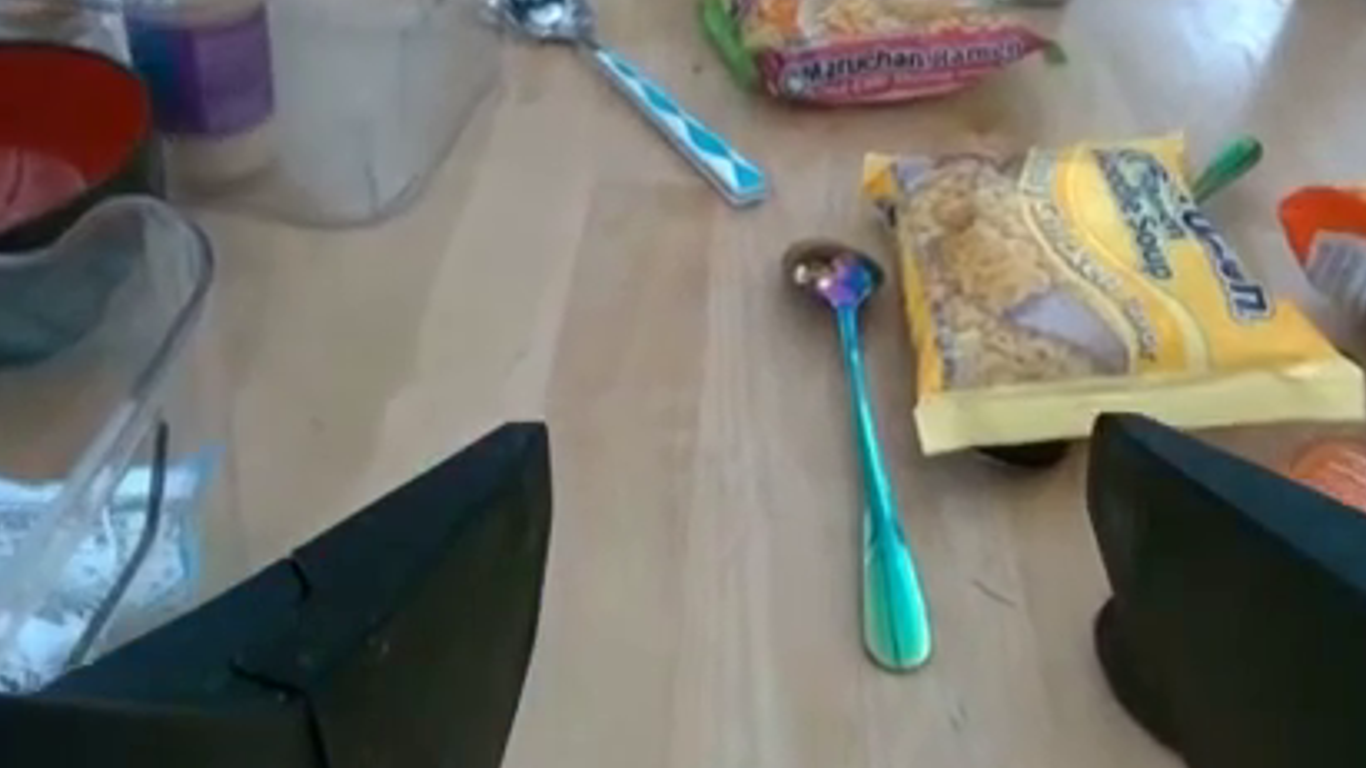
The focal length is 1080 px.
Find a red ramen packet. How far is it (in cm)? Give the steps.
Location: (885, 31)
Endpoints: (721, 53), (1004, 11)
Apparent size = √((1004 − 721)² + (53 − 11)²) = 286 px
Actual size ≈ 12.5 cm
Distance = focal length × actual size / apparent size = 1080 × 12.5 / 286 = 47.2 cm
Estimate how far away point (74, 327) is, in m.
0.317
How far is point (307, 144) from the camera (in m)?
0.386
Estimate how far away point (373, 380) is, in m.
0.333
